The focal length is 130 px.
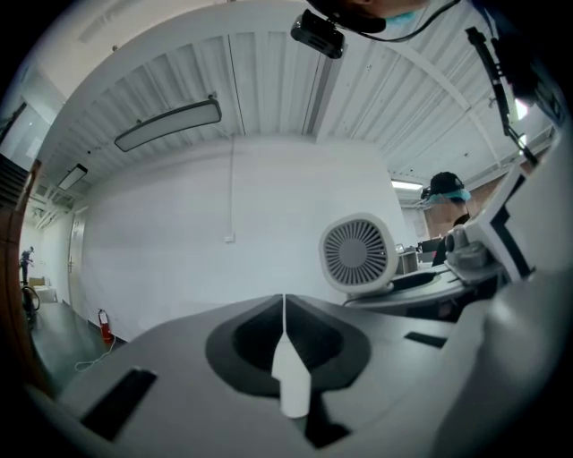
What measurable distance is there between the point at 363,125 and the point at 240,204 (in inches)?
75.80

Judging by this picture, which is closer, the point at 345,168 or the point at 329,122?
the point at 329,122

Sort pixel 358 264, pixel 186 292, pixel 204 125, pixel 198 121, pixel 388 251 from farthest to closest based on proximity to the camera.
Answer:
pixel 204 125 > pixel 186 292 > pixel 198 121 > pixel 358 264 > pixel 388 251

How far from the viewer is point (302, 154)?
1.46 meters

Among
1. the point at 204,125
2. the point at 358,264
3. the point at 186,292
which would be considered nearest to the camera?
the point at 358,264

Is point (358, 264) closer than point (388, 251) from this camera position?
No

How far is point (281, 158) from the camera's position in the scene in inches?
55.56

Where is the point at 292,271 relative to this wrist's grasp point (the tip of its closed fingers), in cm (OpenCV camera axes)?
(4.2, 31.7, 102.7)

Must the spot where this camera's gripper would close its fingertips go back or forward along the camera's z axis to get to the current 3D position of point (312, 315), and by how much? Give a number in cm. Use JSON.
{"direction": "back", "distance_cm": 4.2}

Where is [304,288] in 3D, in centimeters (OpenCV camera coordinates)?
(15.9, 52.0, 111.1)

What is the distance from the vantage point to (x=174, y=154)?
4.338ft

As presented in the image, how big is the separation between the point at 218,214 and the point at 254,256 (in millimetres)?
529

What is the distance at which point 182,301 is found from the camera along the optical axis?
3.195ft

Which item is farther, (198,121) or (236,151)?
(236,151)

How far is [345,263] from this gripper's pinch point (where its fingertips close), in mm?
57

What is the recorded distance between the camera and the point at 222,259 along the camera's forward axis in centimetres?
110.5

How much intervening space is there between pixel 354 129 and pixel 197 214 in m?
2.23

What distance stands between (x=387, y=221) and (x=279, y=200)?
4.152ft

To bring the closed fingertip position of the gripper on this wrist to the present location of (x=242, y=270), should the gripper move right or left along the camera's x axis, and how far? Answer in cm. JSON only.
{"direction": "left", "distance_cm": 38.9}

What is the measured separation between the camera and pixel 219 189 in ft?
4.13

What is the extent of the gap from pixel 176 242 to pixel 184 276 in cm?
33.8

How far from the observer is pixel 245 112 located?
1160 millimetres

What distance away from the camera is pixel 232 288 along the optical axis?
41.66 inches

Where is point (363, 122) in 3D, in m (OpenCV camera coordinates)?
(1.021, -1.430, 1.380)

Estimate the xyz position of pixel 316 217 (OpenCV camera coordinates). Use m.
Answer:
(0.288, -0.107, 1.278)

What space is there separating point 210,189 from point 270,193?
62.6 centimetres

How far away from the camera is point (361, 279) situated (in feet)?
0.38
